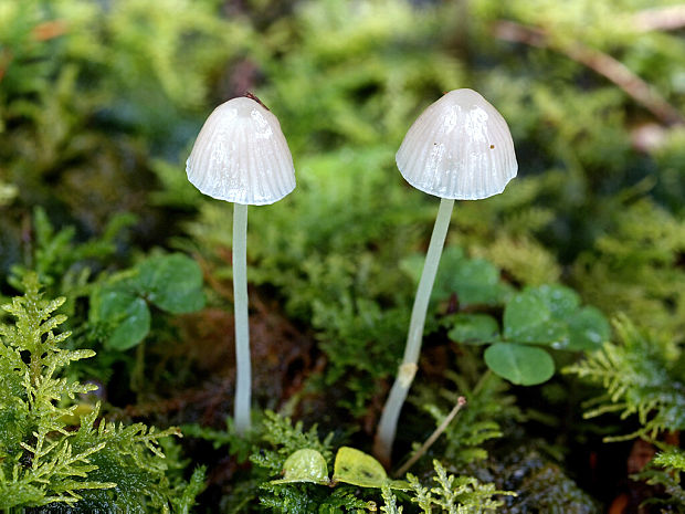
<question>how far apart pixel x=592, y=321 and the mushroom at x=446, y=172
Give it in inches. Leave out the unit.</question>
<answer>1.7</answer>
<question>how far apart the mushroom stem at x=413, y=337 and the green leaf at x=362, y=470
Give it in inches. Leave out the unit.</question>
<answer>0.7</answer>
<question>how far apart the twig at x=432, y=437 and pixel x=588, y=368
Give it in inches. Leave out the unit.</question>
<answer>1.0</answer>
<question>how far apart pixel x=38, y=322 and pixel x=9, y=420
Give it in inches. Leave out the unit.</question>
<answer>0.5</answer>
